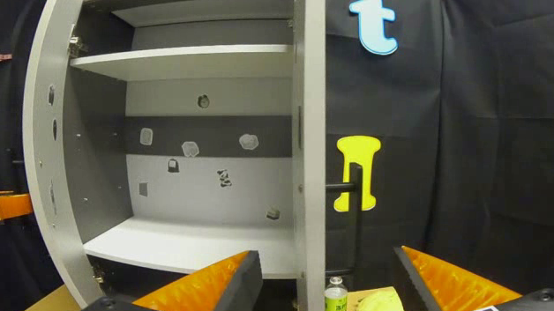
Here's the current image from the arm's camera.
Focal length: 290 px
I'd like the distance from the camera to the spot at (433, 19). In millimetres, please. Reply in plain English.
It's roughly 566 millimeters from the lens.
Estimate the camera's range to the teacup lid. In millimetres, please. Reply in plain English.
This photo doesn't show any teacup lid.
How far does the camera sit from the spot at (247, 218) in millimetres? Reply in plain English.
Around 429 millimeters.
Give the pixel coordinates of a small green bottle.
(334, 301)
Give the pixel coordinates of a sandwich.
I don't see a sandwich.
